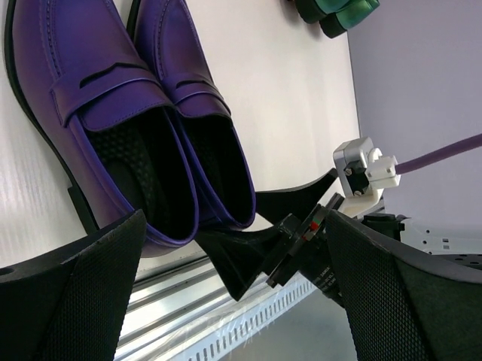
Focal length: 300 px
how far do the fingers have to go forward to get to the purple shoe at (161, 29) about 233 millimeters
Looking down from my wrist, is the purple shoe at (161, 29) off to my left? yes
